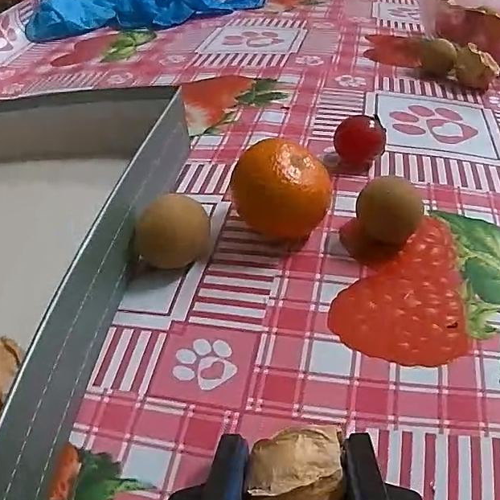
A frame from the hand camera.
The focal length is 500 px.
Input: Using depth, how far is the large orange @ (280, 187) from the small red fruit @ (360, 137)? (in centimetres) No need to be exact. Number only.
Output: 6
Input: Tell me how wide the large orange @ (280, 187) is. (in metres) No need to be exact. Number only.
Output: 0.04
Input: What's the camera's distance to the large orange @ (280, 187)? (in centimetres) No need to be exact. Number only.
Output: 17
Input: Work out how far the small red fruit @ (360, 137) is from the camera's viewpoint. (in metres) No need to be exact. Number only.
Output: 0.21
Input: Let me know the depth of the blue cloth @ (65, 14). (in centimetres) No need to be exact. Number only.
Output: 37
